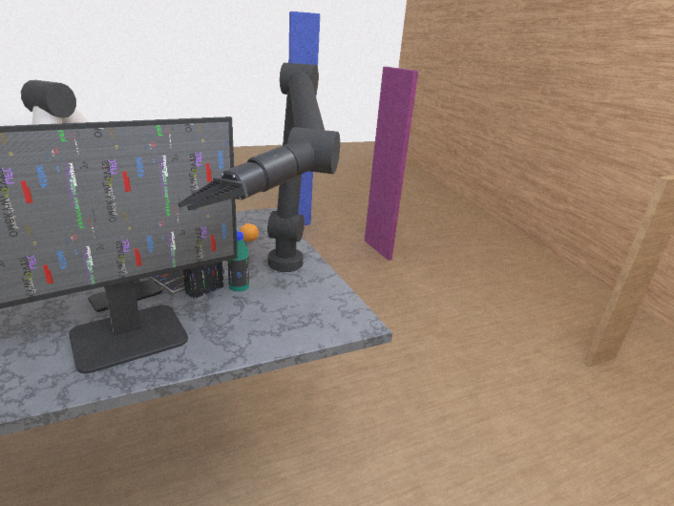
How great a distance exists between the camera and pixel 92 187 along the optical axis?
0.774 m

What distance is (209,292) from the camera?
3.677ft

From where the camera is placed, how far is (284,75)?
1.125 metres

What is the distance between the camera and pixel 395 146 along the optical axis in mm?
2655

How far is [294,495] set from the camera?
4.452 ft

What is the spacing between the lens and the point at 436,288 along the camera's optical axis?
261.6 centimetres

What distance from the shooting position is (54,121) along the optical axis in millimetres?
1056

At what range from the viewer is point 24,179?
27.97 inches

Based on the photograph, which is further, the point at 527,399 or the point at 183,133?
the point at 527,399

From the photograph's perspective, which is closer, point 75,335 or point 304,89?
point 75,335

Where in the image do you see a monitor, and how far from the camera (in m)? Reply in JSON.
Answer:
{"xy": [83, 221], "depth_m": 0.787}

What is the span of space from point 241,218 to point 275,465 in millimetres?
868

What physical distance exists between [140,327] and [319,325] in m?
0.401

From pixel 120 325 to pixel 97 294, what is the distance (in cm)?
20.0

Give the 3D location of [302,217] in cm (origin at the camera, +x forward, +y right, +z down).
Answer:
(123.2, -9.9, -10.1)

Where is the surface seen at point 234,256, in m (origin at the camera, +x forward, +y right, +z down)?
(1.002, -0.238, 0.008)

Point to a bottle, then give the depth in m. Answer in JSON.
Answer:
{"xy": [239, 267], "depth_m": 1.106}

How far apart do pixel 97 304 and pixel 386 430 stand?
1105 millimetres

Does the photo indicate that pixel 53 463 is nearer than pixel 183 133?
No
